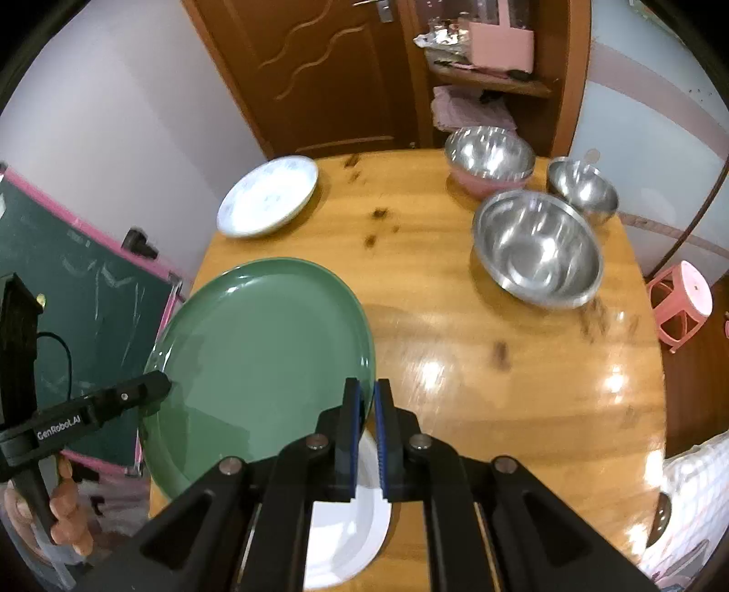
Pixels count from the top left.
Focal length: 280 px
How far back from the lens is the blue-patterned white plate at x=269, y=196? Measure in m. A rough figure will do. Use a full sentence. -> The blue-patterned white plate at x=269, y=196 sits 0.42 meters from the camera.
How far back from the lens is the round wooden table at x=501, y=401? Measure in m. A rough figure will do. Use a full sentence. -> The round wooden table at x=501, y=401 sits 0.23 meters from the camera.
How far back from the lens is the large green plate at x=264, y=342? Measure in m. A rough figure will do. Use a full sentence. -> The large green plate at x=264, y=342 sits 0.17 meters from the camera.
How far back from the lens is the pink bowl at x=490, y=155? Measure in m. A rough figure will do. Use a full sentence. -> The pink bowl at x=490, y=155 sits 0.31 meters from the camera.
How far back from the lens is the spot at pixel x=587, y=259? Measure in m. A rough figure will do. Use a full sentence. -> The spot at pixel x=587, y=259 sits 0.22 meters from the camera.
